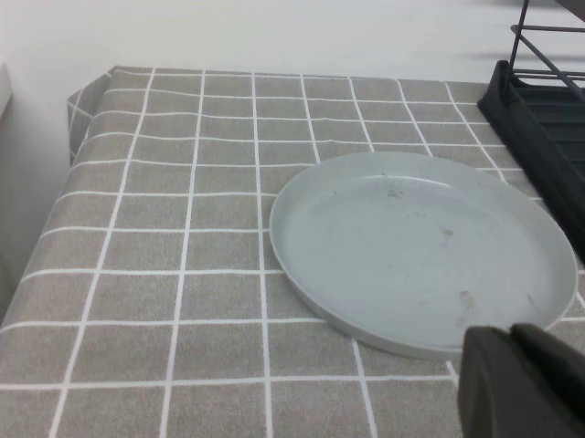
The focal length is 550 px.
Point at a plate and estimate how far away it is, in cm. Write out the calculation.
Pixel: (409, 250)
Opposite edges: (269, 228), (576, 285)
Apparent size = √((576 − 269)² + (285 − 228)²) = 312 px
Actual size ≈ 19.2 cm
Depth = focal length × actual size ÷ apparent size = 550 × 19.2 ÷ 312 = 33.8 cm
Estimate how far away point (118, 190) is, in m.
0.405
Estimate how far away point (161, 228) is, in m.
0.375
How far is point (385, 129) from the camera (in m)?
0.499
